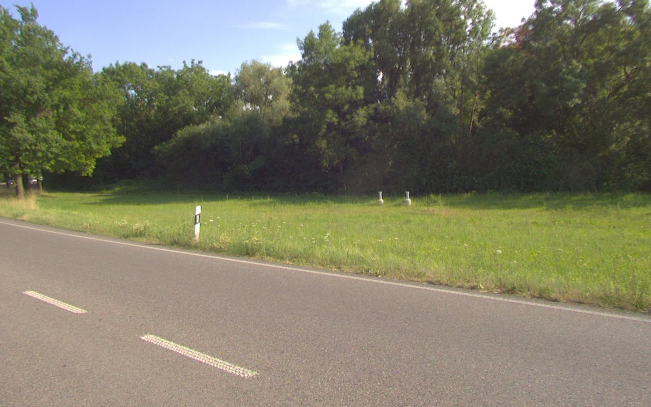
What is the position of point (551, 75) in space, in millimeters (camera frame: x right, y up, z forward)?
(16405, 9123, 33822)

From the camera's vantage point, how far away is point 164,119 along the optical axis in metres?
65.0

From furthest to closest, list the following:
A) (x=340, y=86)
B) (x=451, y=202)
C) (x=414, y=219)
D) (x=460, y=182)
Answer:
(x=340, y=86), (x=460, y=182), (x=451, y=202), (x=414, y=219)

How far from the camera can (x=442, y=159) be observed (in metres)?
37.6

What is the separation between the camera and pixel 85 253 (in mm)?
10299

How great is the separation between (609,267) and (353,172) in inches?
1264

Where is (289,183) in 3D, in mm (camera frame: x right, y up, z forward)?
(-3608, 1997, 45692)

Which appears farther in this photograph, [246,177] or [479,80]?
[246,177]

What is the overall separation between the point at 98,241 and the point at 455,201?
24848mm

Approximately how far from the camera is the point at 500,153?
128 ft

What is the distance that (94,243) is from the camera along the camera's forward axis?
12408mm

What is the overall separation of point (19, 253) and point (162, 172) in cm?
6106

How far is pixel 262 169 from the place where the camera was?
46.5m

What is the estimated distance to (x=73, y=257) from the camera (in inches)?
380

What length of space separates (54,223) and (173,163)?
3837cm

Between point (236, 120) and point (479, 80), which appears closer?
point (479, 80)

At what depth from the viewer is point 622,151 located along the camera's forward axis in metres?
32.4

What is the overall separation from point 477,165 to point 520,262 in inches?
1145

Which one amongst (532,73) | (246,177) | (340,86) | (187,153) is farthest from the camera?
(187,153)

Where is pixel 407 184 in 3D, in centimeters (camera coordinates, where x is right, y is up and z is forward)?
(689, 164, 3931)

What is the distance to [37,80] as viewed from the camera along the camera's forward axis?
30999 millimetres

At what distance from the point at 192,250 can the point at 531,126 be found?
34877 mm
